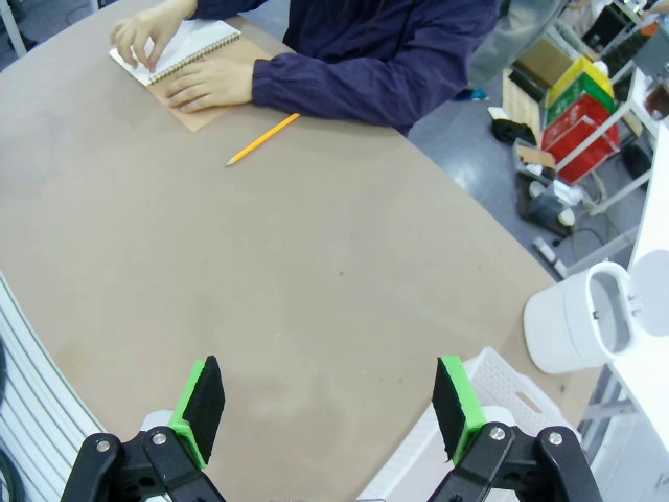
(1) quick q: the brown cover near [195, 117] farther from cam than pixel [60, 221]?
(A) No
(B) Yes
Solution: B
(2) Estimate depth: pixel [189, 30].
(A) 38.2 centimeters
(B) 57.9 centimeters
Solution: B
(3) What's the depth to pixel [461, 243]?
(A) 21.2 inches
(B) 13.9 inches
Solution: A
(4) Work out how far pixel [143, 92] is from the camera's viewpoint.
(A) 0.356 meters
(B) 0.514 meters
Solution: B
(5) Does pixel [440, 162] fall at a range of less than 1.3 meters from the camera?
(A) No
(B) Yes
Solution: A
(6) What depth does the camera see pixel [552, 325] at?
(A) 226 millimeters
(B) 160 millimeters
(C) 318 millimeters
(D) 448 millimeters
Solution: D
